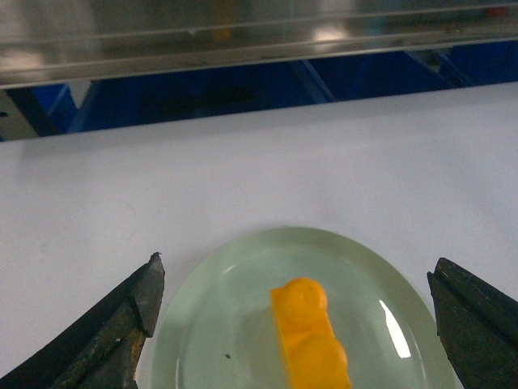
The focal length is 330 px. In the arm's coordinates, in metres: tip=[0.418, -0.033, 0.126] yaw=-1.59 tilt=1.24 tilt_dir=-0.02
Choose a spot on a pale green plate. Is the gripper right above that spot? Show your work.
Pale green plate: at (216, 344)
Spot straight below the gripper: (284, 355)
Gap right in the picture ≈ -0.042 m
Gap up in the picture ≈ 0.021 m
Picture right, in the arm's axes = (cos(yaw), sin(yaw)) = (cos(-1.59), sin(-1.59)) = (-0.019, -1.000)
Picture up, in the arm's axes = (-sin(yaw), cos(yaw)) = (1.000, -0.019)
Move = gap right * picture right + gap up * picture up = -0.042 * (-0.019, -1.000) + 0.021 * (1.000, -0.019) = (0.022, 0.042) m
Target = tip + move = (0.418, -0.033) + (0.022, 0.042) = (0.440, 0.009) m
Distance to move = sqrt(0.022^2 + 0.042^2) = 0.047 m
Lined up (within 0.02 m)? 0.047 >= 0.02, so no
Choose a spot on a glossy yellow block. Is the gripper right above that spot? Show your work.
Glossy yellow block: at (313, 356)
Spot straight below the gripper: (284, 355)
Gap right in the picture ≈ 0.014 m
Gap up in the picture ≈ -0.001 m
Picture right, in the arm's axes = (cos(yaw), sin(yaw)) = (cos(-1.59), sin(-1.59)) = (-0.019, -1.000)
Picture up, in the arm's axes = (-sin(yaw), cos(yaw)) = (1.000, -0.019)
Move = gap right * picture right + gap up * picture up = 0.014 * (-0.019, -1.000) + (-0.001) * (1.000, -0.019) = (-0.001, -0.014) m
Target = tip + move = (0.418, -0.033) + (-0.001, -0.014) = (0.417, -0.047) m
Distance to move = sqrt((-0.001)^2 + (-0.014)^2) = 0.014 m
Lined up (within 0.02 m)? 0.014 < 0.02, so yes
